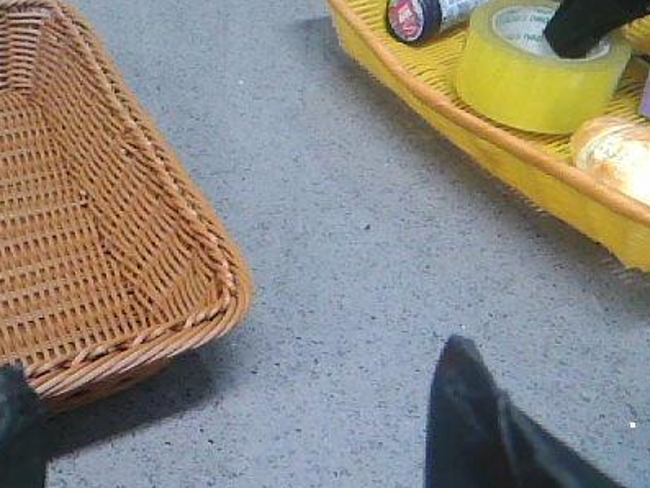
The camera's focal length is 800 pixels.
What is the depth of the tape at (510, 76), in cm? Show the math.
Physical size ≈ 10.5 cm
Edge pixels: (466, 36), (609, 98)
Size in pixels = √((609 - 466)² + (98 - 36)²) = 156 px
Distance from the camera = focal length · physical size / size in pixels = 800 · 10.5 / 156 = 53.8 cm
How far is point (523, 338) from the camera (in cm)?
43.0
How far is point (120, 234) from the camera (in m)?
0.44
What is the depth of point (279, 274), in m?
0.46
